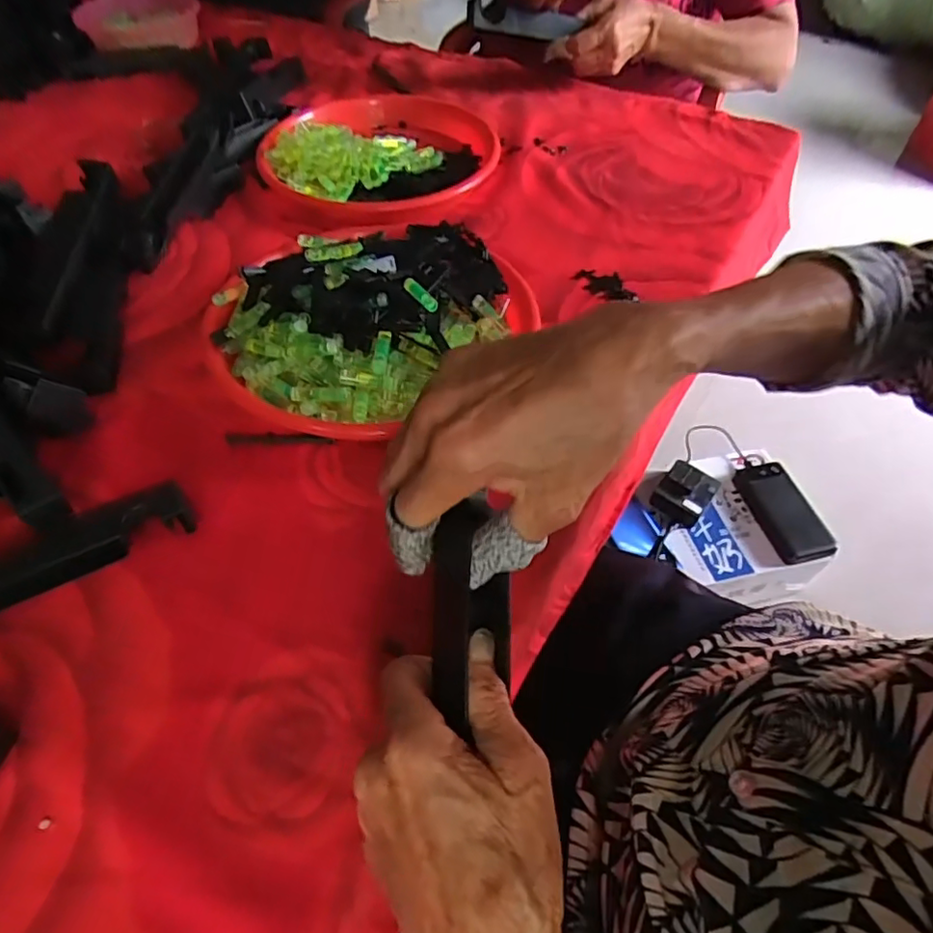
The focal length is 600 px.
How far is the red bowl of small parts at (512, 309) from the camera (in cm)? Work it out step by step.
Edge pixels: (206, 353), (541, 326)
Physical size ≈ 26.3 cm
Size in the image = √((541 − 206)² + (353 − 326)²) = 336 px
Distance = focal length × physical size / size in the image = 600 × 26.3 / 336 = 47.0 cm
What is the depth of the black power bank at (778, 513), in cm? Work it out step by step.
Edge pixels: (748, 463), (815, 560)
Physical size ≈ 16.6 cm
Size in the image = √((815 − 748)² + (560 − 463)²) = 118 px
Distance = focal length × physical size / size in the image = 600 × 16.6 / 118 = 84.4 cm
